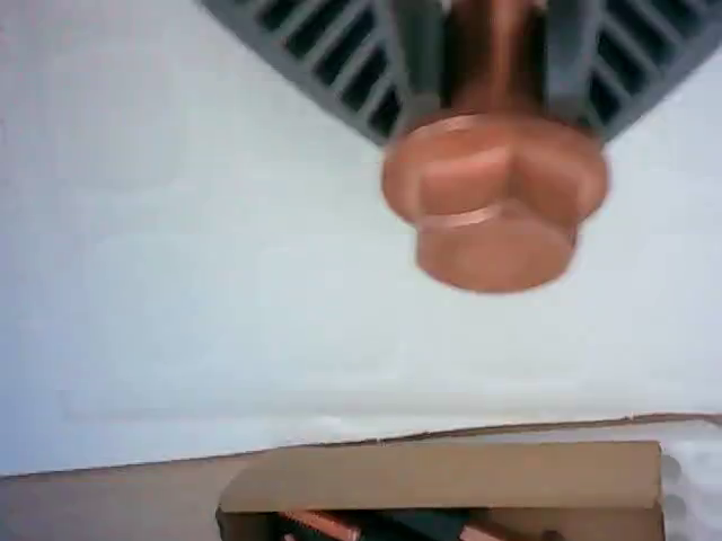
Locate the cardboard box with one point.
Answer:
[451,479]

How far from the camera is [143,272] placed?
0.282 metres

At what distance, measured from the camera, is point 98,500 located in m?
0.281

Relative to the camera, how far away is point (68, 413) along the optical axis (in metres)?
0.284

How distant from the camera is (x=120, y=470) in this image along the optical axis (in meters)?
0.286
